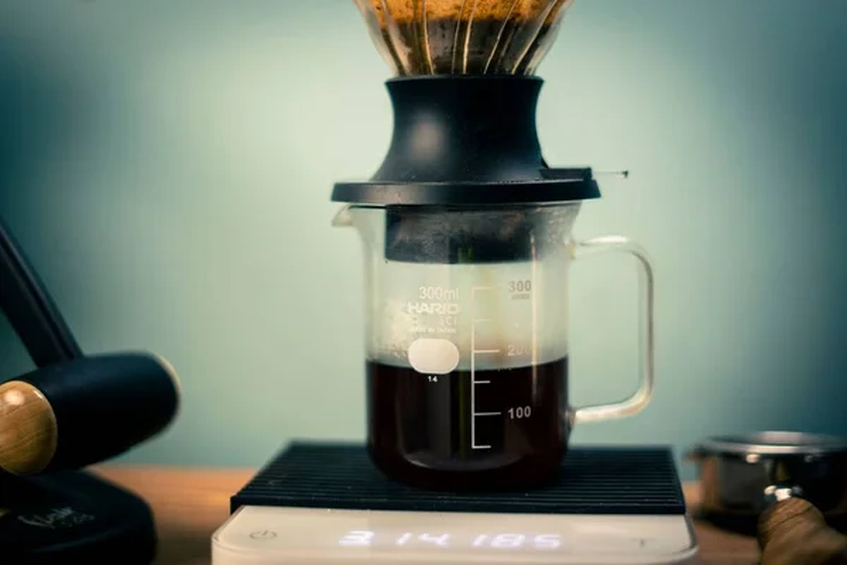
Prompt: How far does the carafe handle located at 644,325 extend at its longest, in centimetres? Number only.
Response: 6.9

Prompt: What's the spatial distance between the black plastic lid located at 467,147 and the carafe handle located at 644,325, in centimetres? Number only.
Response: 10.8

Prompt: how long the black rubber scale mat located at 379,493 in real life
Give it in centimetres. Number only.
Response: 16.1

